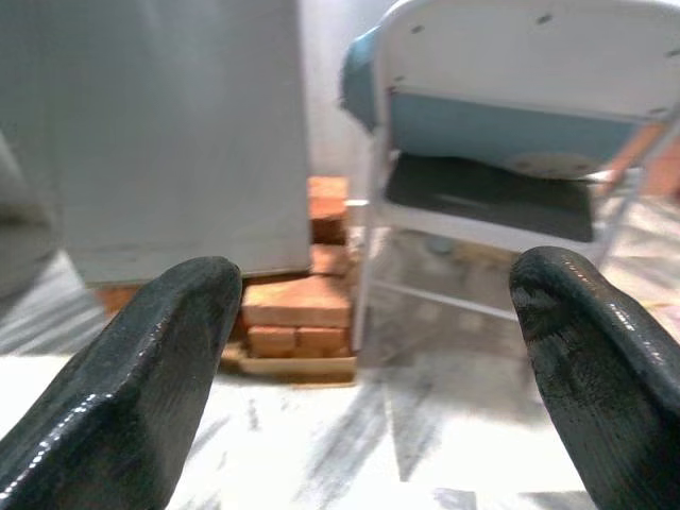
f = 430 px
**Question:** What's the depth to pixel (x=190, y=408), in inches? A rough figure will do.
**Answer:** about 3 in

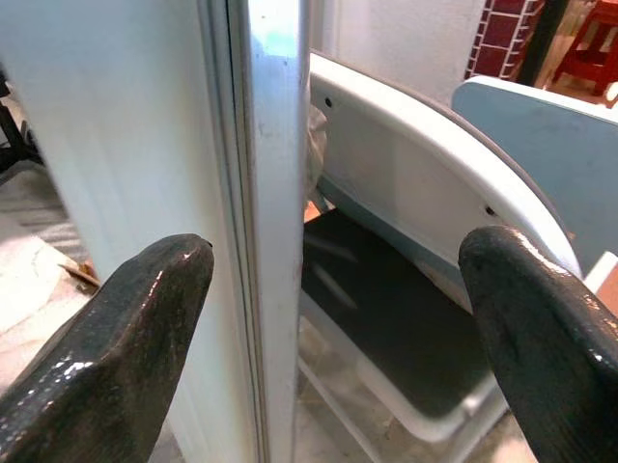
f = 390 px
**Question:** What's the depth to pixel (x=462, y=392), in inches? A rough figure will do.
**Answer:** about 18 in

